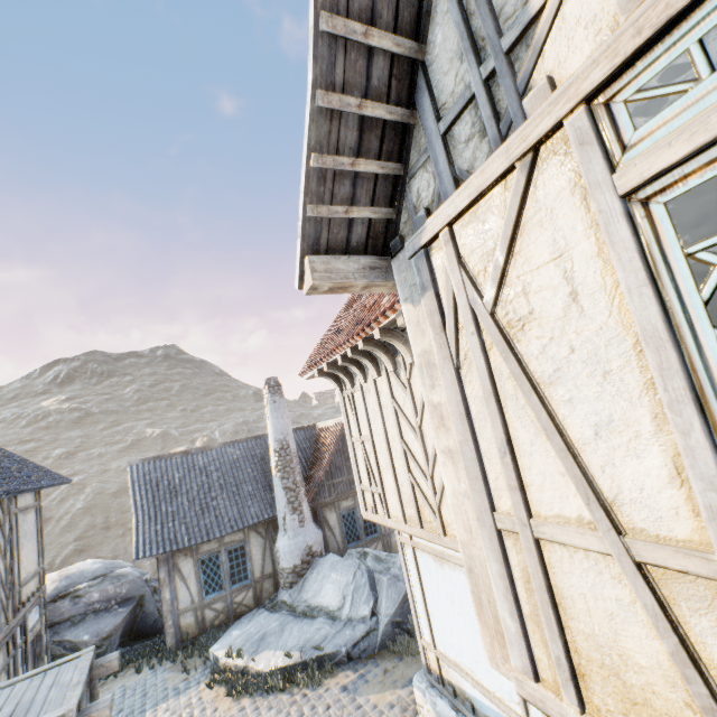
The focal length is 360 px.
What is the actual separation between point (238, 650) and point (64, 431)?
74779 millimetres

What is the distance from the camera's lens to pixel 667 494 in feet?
4.61

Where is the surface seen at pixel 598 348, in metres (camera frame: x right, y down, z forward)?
(1.05, -0.04, 1.57)

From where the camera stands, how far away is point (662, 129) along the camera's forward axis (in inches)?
50.8

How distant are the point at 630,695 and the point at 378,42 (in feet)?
12.9

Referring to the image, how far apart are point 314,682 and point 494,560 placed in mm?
9253

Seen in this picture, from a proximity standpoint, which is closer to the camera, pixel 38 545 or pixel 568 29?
pixel 568 29

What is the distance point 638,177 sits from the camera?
134 cm

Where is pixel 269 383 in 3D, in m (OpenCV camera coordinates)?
(-3.45, 0.98, 13.88)

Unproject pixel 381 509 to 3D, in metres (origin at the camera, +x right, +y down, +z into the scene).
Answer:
(0.39, 2.58, 6.13)

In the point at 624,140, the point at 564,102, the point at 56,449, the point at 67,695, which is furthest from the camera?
the point at 56,449

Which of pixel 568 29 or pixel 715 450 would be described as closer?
pixel 715 450

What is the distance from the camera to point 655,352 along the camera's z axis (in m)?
1.35

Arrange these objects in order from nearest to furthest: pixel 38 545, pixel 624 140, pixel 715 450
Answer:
pixel 715 450 < pixel 624 140 < pixel 38 545

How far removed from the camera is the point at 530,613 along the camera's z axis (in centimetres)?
207

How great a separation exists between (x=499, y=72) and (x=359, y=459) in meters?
6.00

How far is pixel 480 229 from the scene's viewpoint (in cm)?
209

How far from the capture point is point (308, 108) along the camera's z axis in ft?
8.20

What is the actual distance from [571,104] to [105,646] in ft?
54.8

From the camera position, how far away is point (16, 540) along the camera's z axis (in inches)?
343

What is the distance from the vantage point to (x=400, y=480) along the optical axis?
5.52 m

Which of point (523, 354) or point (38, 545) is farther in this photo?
point (38, 545)

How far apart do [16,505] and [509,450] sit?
1203 centimetres
